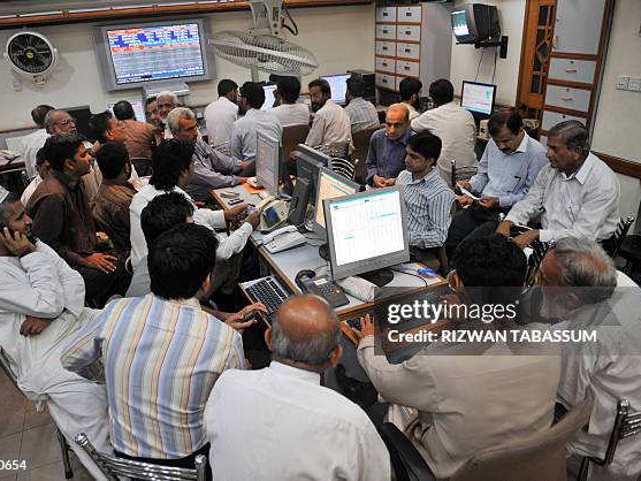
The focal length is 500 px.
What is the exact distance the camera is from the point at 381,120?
6.64 meters

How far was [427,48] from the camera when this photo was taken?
6113mm

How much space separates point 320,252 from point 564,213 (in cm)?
149

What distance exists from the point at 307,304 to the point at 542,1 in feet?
15.5

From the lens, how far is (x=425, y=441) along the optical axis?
5.39 feet

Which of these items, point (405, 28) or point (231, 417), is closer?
point (231, 417)

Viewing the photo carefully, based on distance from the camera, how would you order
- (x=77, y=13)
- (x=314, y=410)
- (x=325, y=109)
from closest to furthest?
(x=314, y=410)
(x=325, y=109)
(x=77, y=13)

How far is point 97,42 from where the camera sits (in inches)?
227

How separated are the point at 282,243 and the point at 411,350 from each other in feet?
3.27

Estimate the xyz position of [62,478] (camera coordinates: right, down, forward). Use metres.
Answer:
(-1.19, 1.09, 2.28)

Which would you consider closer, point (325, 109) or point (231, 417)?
point (231, 417)

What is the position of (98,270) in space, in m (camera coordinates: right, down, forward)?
(-1.33, 0.18, 2.97)

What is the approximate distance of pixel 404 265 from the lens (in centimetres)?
245

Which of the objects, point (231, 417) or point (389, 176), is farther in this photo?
point (389, 176)

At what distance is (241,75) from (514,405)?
20.2ft

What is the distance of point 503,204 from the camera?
3365mm

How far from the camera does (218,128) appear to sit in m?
4.98

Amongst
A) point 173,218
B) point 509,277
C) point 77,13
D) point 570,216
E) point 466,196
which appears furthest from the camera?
point 77,13

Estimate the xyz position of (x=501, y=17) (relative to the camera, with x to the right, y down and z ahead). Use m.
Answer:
(1.93, -2.38, 5.38)

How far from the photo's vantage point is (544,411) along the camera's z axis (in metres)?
1.45

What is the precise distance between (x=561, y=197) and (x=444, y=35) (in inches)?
152

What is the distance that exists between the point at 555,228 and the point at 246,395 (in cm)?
241

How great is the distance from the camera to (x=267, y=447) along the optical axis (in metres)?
1.22
